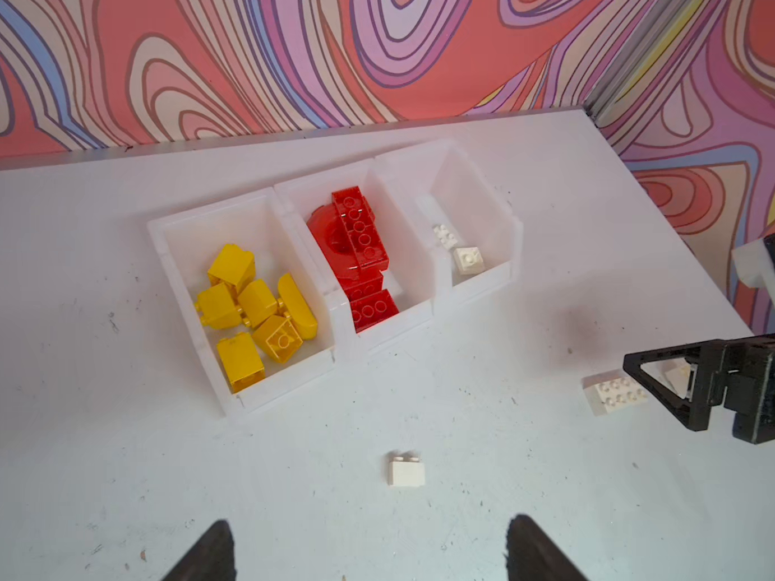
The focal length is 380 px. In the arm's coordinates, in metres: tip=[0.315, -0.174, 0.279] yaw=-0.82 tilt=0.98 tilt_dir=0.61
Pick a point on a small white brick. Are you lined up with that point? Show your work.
Small white brick: at (405, 469)
Where the gripper would land, going straight down: (298, 547)
Offset right in the picture: about 0.095 m
Offset up in the picture: about 0.061 m
Picture right, in the arm's axes = (cos(yaw), sin(yaw)) = (cos(-0.82), sin(-0.82)) = (0.682, -0.731)
Picture up, in the arm's axes = (-sin(yaw), cos(yaw)) = (0.731, 0.682)
Move = offset right * picture right + offset up * picture up = 0.095 * (0.682, -0.731) + 0.061 * (0.731, 0.682) = (0.109, -0.028) m
New position = tip + move = (0.315, -0.174) + (0.109, -0.028) = (0.424, -0.202) m
Distance to move = sqrt(0.109^2 + (-0.028)^2) = 0.113 m
Lined up (within 0.02 m)? 0.113 >= 0.02, so no
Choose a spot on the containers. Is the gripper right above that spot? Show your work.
Containers: at (233, 401)
Where the gripper would land, going straight down: (298, 547)
Offset right in the picture: about -0.066 m
Offset up in the picture: about 0.102 m
Picture right, in the arm's axes = (cos(yaw), sin(yaw)) = (cos(-0.82), sin(-0.82)) = (0.682, -0.731)
Picture up, in the arm's axes = (-sin(yaw), cos(yaw)) = (0.731, 0.682)
Move = offset right * picture right + offset up * picture up = -0.066 * (0.682, -0.731) + 0.102 * (0.731, 0.682) = (0.030, 0.118) m
New position = tip + move = (0.315, -0.174) + (0.030, 0.118) = (0.345, -0.056) m
Distance to move = sqrt(0.030^2 + 0.118^2) = 0.122 m
Lined up (within 0.02 m)? 0.122 >= 0.02, so no
